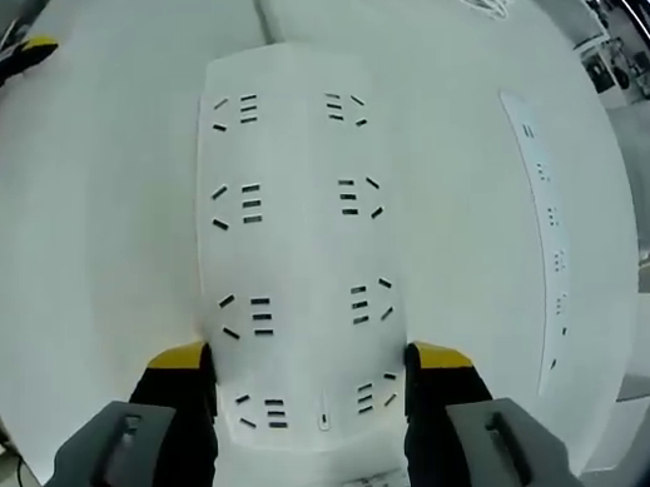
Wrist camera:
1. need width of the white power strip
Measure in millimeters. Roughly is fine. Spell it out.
ninety millimetres
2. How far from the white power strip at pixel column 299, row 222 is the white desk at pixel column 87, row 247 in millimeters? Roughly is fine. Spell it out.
one hundred thirty millimetres
